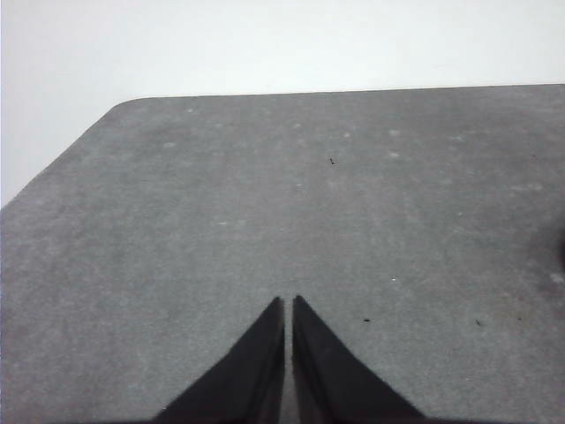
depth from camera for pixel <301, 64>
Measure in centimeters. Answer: 67.1 centimeters
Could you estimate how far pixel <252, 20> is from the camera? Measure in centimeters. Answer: 63.4 centimeters
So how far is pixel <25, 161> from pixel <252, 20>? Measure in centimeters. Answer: 48.8 centimeters
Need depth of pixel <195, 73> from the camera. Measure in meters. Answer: 0.675 meters
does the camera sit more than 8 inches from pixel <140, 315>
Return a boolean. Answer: true
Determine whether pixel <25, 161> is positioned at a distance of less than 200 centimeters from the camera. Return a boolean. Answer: true
